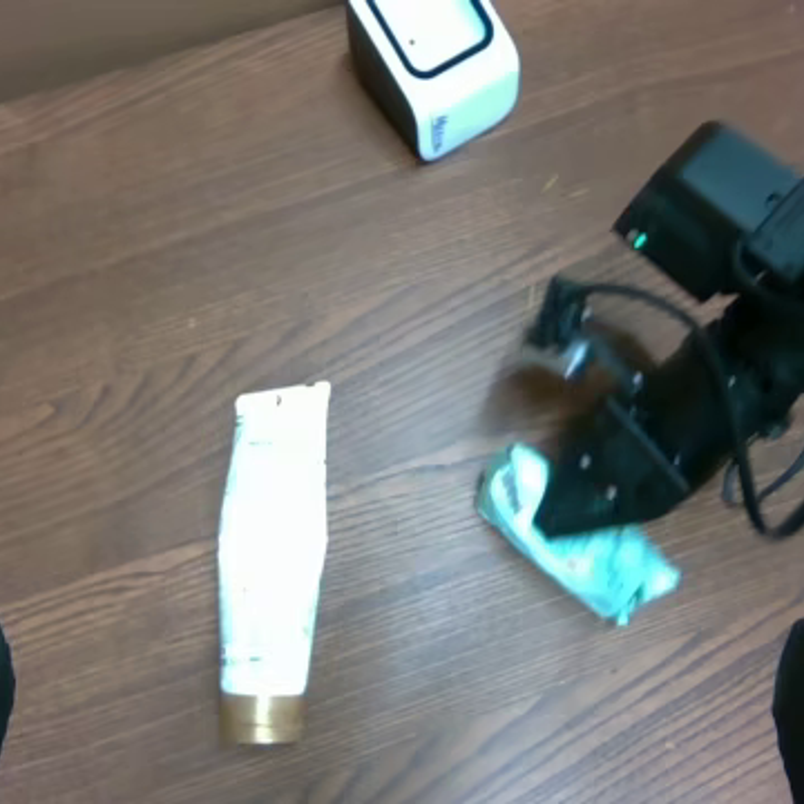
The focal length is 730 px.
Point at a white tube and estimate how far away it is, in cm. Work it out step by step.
Location: (273, 505)
Opposite edges: (270, 743), (275, 392)
Size in the image = √((275 − 270)² + (743 − 392)²) = 351 px
Real size ≈ 21.4 cm
Depth = focal length × real size / size in the image = 730 × 21.4 / 351 = 44.5 cm
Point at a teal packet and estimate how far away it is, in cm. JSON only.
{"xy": [606, 566], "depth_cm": 43.8}
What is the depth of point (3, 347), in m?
0.514
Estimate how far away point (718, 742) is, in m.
0.438
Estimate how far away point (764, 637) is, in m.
0.454
